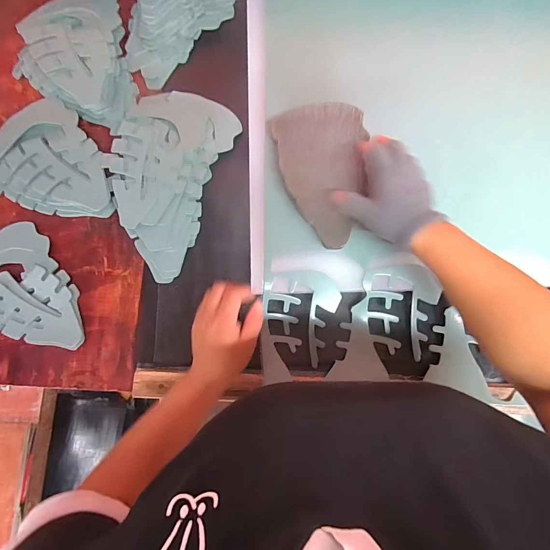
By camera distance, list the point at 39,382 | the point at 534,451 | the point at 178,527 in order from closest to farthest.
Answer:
the point at 178,527
the point at 534,451
the point at 39,382

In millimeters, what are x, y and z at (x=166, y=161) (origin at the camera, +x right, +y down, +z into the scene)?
(-152, -157, 483)

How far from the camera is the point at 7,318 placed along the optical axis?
0.460 meters

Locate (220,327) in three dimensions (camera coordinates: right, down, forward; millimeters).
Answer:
(-60, 57, 369)

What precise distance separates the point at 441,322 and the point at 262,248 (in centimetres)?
25.5

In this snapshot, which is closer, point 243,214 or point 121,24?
point 243,214

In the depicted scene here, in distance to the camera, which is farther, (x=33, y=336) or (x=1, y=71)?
(x=1, y=71)

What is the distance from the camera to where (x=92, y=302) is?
18.54 inches

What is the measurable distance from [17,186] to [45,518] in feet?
1.410

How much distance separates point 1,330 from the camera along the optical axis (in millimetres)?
457

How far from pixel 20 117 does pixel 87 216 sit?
0.578 feet

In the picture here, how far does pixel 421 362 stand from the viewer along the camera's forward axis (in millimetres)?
438

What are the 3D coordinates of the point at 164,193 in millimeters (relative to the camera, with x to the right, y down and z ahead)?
(-151, -111, 471)

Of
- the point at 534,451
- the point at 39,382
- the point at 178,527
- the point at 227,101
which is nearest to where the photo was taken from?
the point at 178,527

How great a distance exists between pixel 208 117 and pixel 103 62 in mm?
169

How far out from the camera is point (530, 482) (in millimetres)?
175

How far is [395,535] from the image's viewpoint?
0.523ft

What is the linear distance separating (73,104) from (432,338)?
60.3 cm

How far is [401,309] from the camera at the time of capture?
1.477 ft

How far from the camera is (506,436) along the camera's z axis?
0.705 feet

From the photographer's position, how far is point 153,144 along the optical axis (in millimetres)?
489

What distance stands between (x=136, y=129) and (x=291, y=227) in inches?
10.49

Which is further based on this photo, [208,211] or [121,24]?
[121,24]
